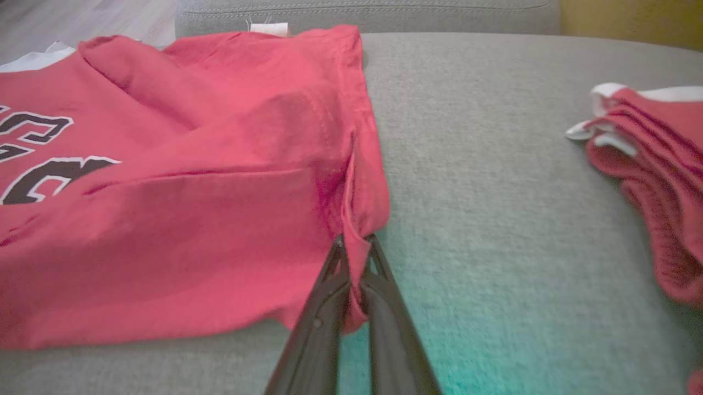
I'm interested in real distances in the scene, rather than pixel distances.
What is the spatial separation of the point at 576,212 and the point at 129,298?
0.20 metres

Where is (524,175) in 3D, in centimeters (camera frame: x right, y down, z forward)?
(8.6, -2.2, 13.2)

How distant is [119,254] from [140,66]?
139mm

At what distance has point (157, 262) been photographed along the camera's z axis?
10.9 centimetres

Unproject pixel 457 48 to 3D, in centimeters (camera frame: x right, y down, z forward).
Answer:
(8.4, -13.5, 20.9)

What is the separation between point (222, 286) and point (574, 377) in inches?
5.33

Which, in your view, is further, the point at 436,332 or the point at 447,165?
the point at 447,165

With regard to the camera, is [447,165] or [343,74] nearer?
[447,165]

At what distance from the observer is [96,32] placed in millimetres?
1030

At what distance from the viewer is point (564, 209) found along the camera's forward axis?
0.401 ft

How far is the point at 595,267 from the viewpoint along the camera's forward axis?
10.9 centimetres

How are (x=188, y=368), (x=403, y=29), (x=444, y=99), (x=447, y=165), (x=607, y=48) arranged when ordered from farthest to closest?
1. (x=403, y=29)
2. (x=607, y=48)
3. (x=444, y=99)
4. (x=447, y=165)
5. (x=188, y=368)

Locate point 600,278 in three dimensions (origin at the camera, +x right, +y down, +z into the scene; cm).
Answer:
(10.1, 2.4, 10.7)

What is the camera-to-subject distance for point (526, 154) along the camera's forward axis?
0.14 m

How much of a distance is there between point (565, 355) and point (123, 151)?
0.23 m

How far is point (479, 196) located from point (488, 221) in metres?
0.01

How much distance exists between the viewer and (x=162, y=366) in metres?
0.10

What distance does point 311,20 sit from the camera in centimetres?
33.6

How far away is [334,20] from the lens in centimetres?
33.3

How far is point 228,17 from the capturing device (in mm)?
343

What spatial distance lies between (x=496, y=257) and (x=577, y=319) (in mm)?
36

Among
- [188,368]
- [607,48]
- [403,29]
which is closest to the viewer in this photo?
[188,368]

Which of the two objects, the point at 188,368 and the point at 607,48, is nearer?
the point at 188,368
